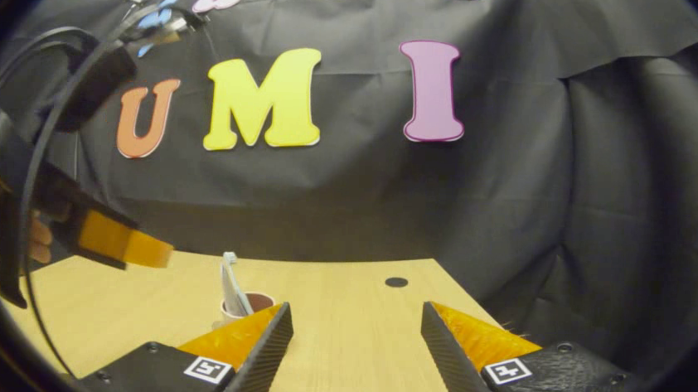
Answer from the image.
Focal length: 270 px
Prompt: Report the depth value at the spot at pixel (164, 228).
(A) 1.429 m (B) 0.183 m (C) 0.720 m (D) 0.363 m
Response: C

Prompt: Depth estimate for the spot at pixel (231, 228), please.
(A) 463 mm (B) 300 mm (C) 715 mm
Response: C

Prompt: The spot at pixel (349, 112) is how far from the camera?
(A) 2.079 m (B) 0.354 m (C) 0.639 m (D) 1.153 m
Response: C

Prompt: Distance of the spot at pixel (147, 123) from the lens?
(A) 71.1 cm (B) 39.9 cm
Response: A

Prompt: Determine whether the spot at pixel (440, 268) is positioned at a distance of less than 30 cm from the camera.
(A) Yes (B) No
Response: B

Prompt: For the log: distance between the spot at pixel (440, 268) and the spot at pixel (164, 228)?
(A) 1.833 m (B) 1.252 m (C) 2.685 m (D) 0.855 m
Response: D

